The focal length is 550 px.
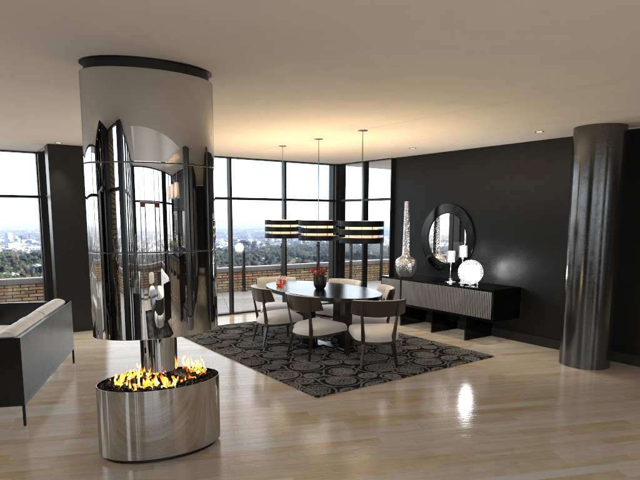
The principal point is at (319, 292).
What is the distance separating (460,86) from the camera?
14.1 ft

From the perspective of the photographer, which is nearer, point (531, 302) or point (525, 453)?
point (525, 453)

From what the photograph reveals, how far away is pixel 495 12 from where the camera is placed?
274 centimetres

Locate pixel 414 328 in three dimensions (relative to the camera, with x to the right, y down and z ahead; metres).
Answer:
(1.48, 0.56, 8.63)

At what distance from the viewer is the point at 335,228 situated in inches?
284

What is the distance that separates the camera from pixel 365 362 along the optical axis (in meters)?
6.57

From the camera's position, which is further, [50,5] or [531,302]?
[531,302]

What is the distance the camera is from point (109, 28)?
299 centimetres

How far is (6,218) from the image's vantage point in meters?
8.72

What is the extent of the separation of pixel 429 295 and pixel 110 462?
549 centimetres

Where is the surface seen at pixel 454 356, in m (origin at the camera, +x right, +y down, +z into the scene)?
(1.66, 0.79, 6.83)

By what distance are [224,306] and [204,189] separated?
6.01 metres

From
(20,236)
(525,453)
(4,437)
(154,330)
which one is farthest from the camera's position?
(20,236)

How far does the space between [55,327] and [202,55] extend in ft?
11.4

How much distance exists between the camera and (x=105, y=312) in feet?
12.2

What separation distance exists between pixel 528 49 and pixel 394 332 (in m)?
3.54

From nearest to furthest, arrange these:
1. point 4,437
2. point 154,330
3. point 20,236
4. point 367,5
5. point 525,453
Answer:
point 367,5 < point 154,330 < point 525,453 < point 4,437 < point 20,236

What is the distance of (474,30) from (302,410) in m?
3.32

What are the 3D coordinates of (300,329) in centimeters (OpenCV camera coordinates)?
(-24, 44, 667)

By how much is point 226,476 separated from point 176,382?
759 millimetres

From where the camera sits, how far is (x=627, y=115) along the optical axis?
552cm

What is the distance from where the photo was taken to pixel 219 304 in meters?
9.69

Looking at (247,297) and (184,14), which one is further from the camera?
(247,297)
